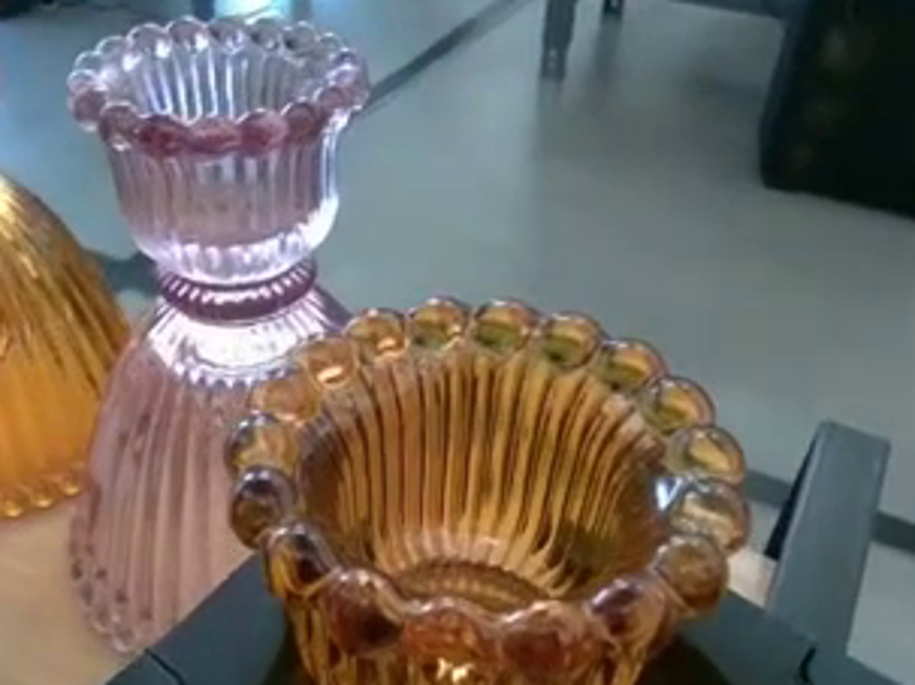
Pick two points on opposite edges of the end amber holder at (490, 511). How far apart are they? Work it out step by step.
Physical span ≈ 3.9 cm
Edges: (311, 673), (640, 345)
Apparent span = √((640 − 311)² + (673 − 345)²) = 465 px
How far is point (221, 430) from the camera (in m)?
0.152
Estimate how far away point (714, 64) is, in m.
2.852
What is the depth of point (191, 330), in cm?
14.9
